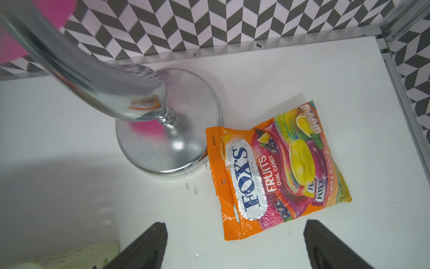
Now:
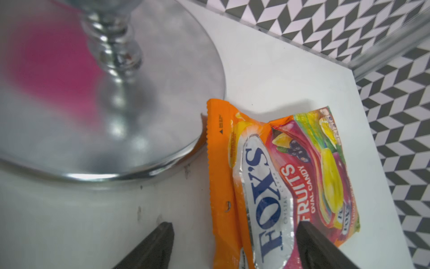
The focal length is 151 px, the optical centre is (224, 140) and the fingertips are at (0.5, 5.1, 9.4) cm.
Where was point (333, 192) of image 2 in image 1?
[302, 171]
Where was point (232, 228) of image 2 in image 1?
[226, 193]
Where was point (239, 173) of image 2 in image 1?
[227, 164]
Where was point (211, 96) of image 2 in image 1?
[208, 124]
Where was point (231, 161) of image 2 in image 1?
[224, 157]
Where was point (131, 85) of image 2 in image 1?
[176, 125]
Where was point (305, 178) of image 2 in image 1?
[272, 163]
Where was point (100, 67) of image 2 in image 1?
[162, 125]
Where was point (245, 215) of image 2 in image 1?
[232, 186]
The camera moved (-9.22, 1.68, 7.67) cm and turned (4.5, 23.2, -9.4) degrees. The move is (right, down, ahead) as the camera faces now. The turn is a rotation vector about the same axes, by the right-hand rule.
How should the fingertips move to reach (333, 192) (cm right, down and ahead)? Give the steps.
Same point in image 1: (302, 171)
Lens distortion: small
Corrected for the turn = (302, 171) rotated by (-4.5, -23.2, 9.4) degrees = (230, 186)
Shift in x = 230 - 333 = -103 px
Pixels from centre = 230 - 224 = 6 px
Depth = (focal length · move right - pixels from centre · move ahead) / shift = (151 · (-9.22) - 6 · 7.67) / (-103) = (-1392.22 - 46.02) / (-103) = -1438.24 / (-103) = 14.0 cm
Right of the camera ≈ 10.0 cm
Down from the camera ≈ 4.5 cm
Offset = (right, down, depth) - fingertips = (10.0, 4.5, 14.0) - (0.5, 5.1, 9.4) = (9.5, -0.6, 4.6) cm
Would closing now pinch that exact spot? no
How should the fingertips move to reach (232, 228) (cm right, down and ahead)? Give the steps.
Same point in image 1: (226, 193)
Lens distortion: small
Corrected for the turn = (226, 193) rotated by (-4.5, -23.2, 9.4) degrees = (149, 207)
Shift in x = 149 - 232 = -83 px
Pixels from centre = 149 - 224 = -75 px
Depth = (focal length · move right - pixels from centre · move ahead) / shift = (151 · (-9.22) - (-75) · 7.67) / (-83) = (-1392.22 - (-575.25)) / (-83) = -816.97 / (-83) = 9.8 cm
Right of the camera ≈ 0.5 cm
Down from the camera ≈ 5.4 cm
Offset = (right, down, depth) - fingertips = (0.5, 5.4, 9.8) - (0.5, 5.1, 9.4) = (0.0, 0.3, 0.4) cm
Would closing now pinch that exact spot? yes
